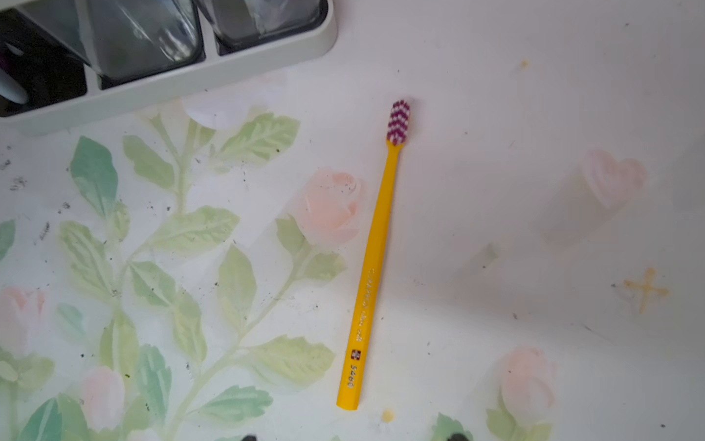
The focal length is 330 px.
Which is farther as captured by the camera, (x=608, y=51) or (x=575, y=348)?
(x=608, y=51)

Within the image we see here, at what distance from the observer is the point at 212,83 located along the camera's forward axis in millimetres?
227

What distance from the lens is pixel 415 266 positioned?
0.208m

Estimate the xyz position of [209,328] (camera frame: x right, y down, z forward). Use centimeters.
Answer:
(-9.4, 6.7, 20.9)

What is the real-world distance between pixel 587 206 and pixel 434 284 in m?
0.106

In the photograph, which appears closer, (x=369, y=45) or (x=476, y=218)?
(x=476, y=218)

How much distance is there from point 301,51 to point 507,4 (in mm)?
137

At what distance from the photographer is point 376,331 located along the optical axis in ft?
0.667

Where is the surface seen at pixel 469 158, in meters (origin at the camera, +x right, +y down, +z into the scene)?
(0.075, -0.035, 0.217)

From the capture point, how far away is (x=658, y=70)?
220mm

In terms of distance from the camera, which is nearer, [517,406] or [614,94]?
[517,406]

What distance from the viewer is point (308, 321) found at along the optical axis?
20.6cm

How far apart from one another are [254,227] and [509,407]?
0.193 metres

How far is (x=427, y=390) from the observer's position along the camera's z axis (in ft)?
0.645

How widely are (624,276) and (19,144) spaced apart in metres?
0.407

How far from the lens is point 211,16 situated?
0.203 metres

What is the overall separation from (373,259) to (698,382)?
0.687ft

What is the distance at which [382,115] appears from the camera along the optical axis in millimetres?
224

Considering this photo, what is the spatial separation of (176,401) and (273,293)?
0.091 m

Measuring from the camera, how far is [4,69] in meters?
0.213

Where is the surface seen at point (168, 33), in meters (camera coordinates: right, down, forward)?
(-0.111, -0.103, 0.212)
